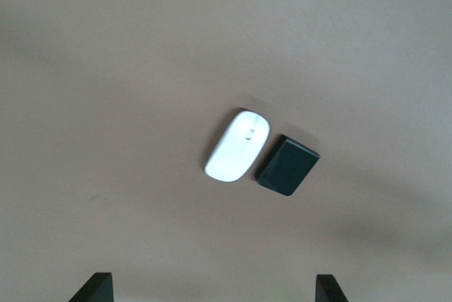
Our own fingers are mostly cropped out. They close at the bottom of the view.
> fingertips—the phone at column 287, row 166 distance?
365 millimeters.
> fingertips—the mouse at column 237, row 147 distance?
318 millimeters.
